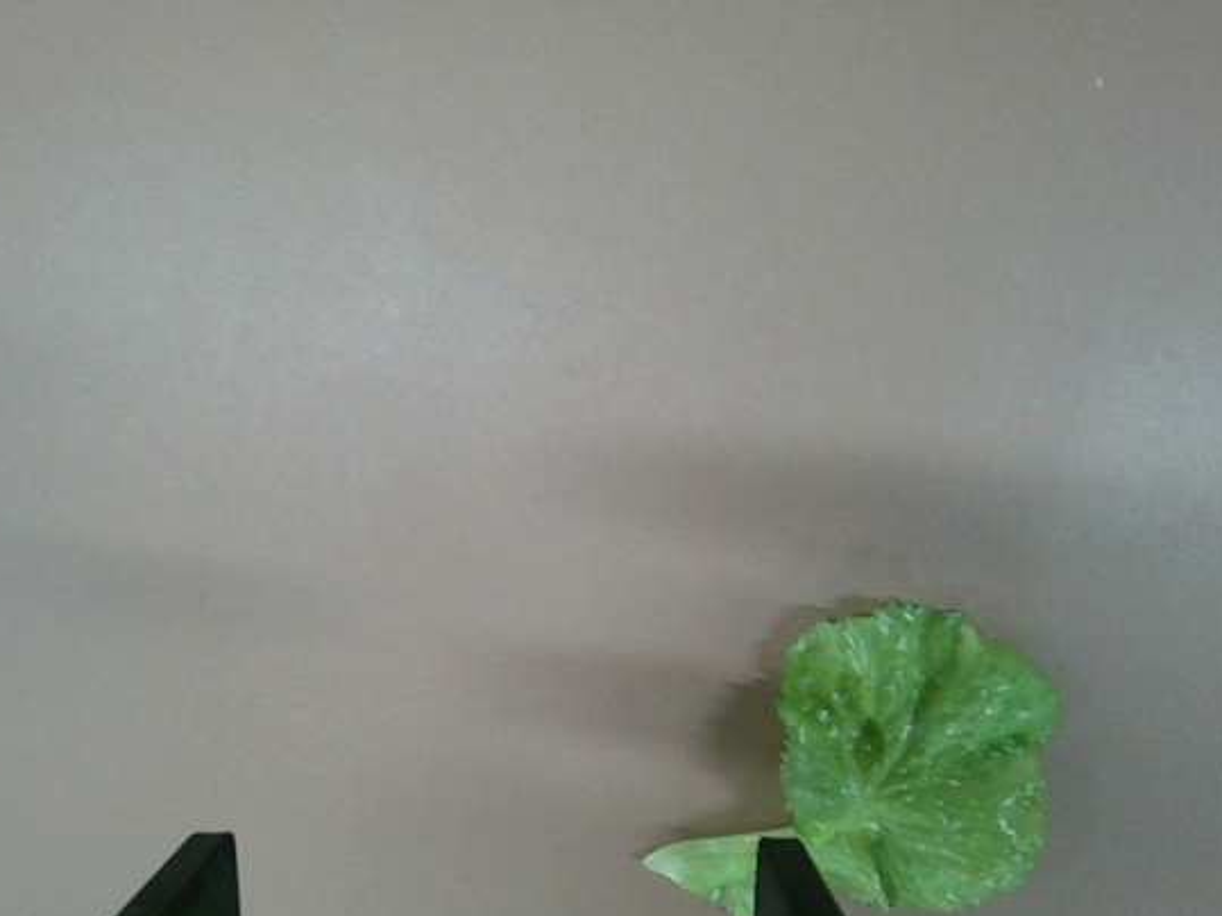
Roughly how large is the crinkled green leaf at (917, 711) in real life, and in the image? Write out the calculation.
Physical span ~ 12.3 cm
Endpoints: (895, 904), (930, 607)
Apparent span = sqrt((930 - 895)**2 + (904 - 607)**2) = 299 px
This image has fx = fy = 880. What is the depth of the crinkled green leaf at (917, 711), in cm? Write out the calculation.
Depth = focal length * physical span / apparent span = 880 * 12.3 / 299 = 36.2 cm
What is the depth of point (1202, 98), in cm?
30.6
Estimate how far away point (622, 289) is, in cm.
33.6
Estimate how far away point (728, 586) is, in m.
0.351
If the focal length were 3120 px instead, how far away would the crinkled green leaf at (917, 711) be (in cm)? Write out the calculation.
Depth = focal length * physical span / apparent span = 3120 * 12.3 / 299 = 128.3 cm
